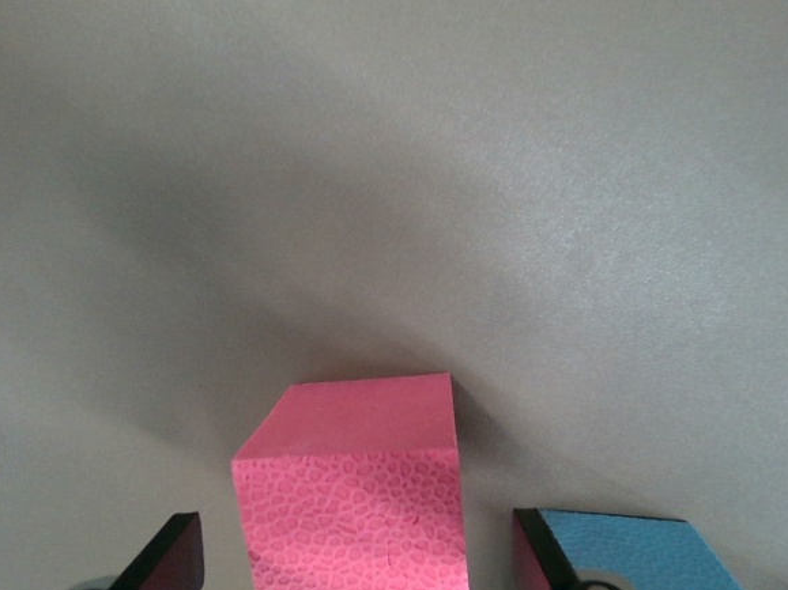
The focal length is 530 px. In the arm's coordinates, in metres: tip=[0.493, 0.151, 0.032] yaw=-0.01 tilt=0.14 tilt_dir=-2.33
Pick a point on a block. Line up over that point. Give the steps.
Block: at (349, 486)
Where the gripper would land: (357, 519)
Offset right in the picture ≈ 0.002 m
Offset up in the picture ≈ 0.025 m
Picture right, in the arm's axes = (cos(yaw), sin(yaw)) = (cos(-0.01), sin(-0.01)) = (1.000, -0.010)
Picture up, in the arm's axes = (-sin(yaw), cos(yaw)) = (0.010, 1.000)
Move = offset right * picture right + offset up * picture up = 0.002 * (1.000, -0.010) + 0.025 * (0.010, 1.000) = (0.002, 0.025) m
New position = tip + move = (0.493, 0.151) + (0.002, 0.025) = (0.495, 0.176) m
Distance to move = sqrt(0.002^2 + 0.025^2) = 0.025 m
Lined up before the move (within 0.02 m)? 0.025 >= 0.02, so no
